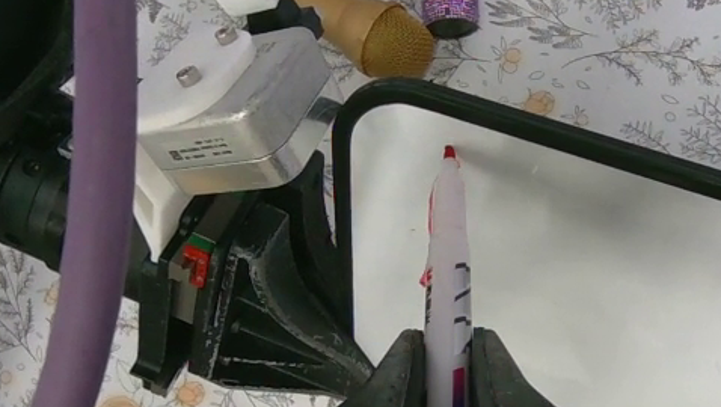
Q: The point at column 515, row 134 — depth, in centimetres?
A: The depth is 16.5cm.
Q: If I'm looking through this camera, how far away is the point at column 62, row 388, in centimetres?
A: Its depth is about 8.2cm.
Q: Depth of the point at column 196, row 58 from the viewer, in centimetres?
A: The depth is 18.1cm.
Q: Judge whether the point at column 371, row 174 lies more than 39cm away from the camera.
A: Nope
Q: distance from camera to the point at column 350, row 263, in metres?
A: 0.230m from the camera.
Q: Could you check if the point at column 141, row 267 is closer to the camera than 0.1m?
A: Nope
